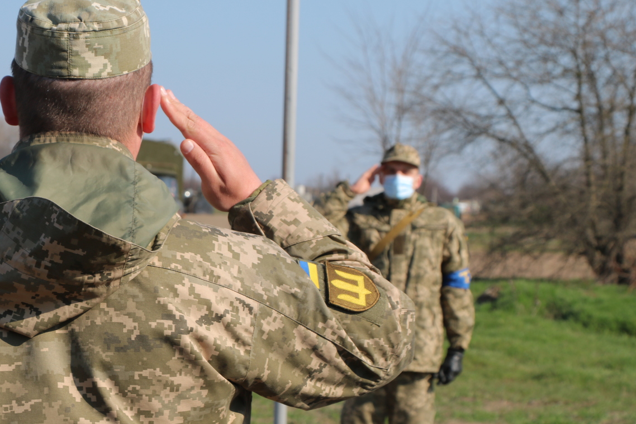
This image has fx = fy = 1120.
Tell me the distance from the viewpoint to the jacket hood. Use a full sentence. In this image, the depth of the jacket hood is roughly 4.9 feet.
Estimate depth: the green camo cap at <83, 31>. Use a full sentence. The green camo cap at <83, 31> is at a depth of 5.3 feet.
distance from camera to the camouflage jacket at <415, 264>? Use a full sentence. Along the camera's viewing axis, the camouflage jacket at <415, 264> is 13.6 feet out.
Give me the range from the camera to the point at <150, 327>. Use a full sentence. As far as I can tell, the point at <150, 327> is 5.3 feet from the camera.
